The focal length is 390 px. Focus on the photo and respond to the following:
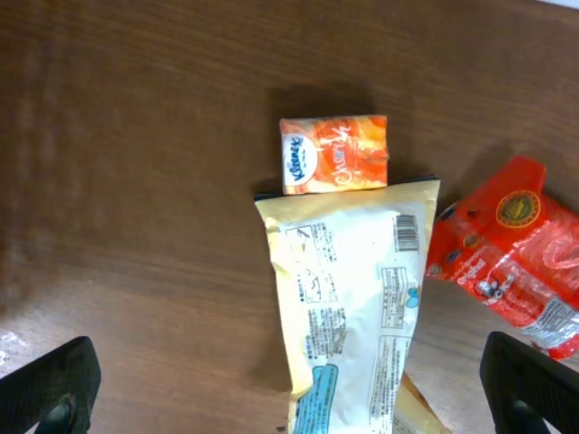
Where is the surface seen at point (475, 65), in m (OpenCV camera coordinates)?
(0.139, -0.113, 0.290)

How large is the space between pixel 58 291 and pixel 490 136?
1.203ft

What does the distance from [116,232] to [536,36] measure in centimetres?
35.4

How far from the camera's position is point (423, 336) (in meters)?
0.326

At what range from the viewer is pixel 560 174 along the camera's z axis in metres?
0.303

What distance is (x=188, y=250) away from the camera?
0.315 metres

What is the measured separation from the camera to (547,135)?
0.977ft

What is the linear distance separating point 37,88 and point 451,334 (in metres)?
0.382

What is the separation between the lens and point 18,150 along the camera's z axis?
11.94 inches

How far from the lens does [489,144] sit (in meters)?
0.299

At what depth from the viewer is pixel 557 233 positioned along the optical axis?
27.3 centimetres

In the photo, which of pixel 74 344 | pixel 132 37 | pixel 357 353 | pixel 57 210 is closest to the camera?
pixel 74 344

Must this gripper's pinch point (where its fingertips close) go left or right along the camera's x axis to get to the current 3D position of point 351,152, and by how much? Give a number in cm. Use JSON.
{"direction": "right", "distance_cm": 4.4}

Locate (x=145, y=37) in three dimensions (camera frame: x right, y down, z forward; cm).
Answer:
(-10.7, -13.2, 28.9)

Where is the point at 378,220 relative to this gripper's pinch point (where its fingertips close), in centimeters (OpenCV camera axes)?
(6.1, -3.2, 17.3)

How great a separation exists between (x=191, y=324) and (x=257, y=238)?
0.093 m

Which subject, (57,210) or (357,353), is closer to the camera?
(357,353)

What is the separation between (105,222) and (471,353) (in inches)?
12.63

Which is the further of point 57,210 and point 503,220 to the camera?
point 57,210

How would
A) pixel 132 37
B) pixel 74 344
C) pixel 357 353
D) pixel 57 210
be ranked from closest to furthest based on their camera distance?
pixel 74 344 < pixel 357 353 < pixel 132 37 < pixel 57 210

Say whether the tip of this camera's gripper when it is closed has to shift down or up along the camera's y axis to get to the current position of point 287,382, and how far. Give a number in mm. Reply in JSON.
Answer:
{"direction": "down", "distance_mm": 108}

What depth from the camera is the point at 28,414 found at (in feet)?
0.232

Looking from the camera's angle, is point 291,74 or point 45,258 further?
point 45,258

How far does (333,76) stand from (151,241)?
0.191m

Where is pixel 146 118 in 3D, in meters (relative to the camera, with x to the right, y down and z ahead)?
(-0.109, -0.075, 0.298)

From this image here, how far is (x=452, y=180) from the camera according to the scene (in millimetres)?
304

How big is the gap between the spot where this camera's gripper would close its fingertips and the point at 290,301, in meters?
0.190
